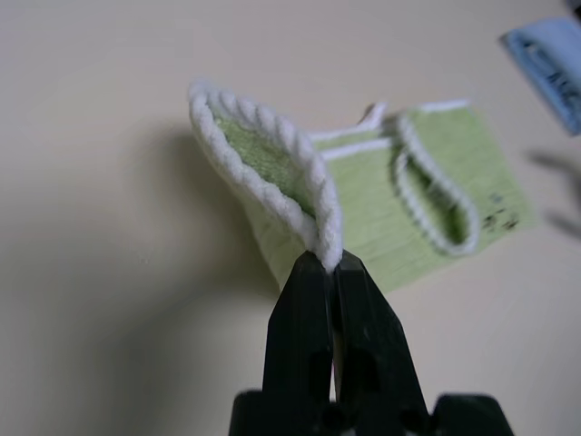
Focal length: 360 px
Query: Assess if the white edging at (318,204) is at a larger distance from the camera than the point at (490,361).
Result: No.
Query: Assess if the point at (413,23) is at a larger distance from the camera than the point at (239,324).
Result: Yes.
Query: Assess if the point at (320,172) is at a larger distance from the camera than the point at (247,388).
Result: No.
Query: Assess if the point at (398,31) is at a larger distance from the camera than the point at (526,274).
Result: Yes.
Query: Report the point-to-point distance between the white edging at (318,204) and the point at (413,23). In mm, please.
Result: 383
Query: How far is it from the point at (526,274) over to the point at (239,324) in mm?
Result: 269
